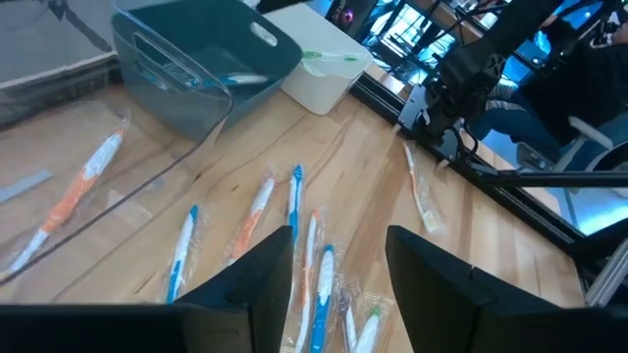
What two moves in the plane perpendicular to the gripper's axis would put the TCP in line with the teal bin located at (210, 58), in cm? Left: 16.3 centimeters, up: 6.4 centimeters.
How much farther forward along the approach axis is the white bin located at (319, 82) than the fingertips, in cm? 38.2 centimeters.
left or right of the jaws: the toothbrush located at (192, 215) Left.
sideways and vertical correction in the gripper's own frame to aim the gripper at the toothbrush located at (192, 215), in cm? Left: 12.5 centimeters, down: 7.6 centimeters.
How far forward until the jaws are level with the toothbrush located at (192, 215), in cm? 16.9 centimeters.
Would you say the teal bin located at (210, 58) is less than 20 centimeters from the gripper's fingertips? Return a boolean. False
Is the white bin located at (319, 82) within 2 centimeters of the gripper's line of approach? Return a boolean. False
